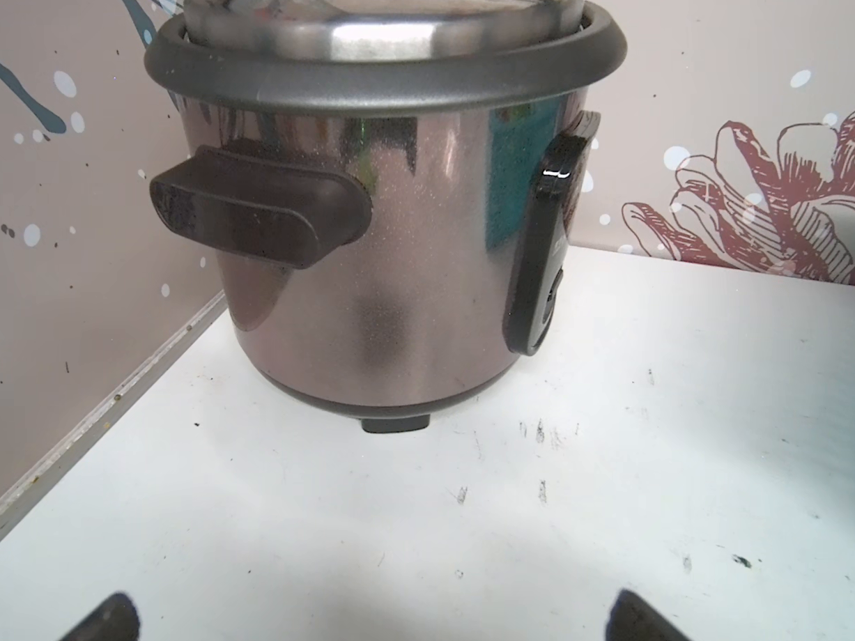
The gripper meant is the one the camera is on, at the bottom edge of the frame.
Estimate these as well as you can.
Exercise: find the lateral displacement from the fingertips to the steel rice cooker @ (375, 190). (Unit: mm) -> right by 3
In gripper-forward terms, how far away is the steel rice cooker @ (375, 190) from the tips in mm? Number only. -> 109
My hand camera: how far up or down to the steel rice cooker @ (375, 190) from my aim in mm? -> up by 59
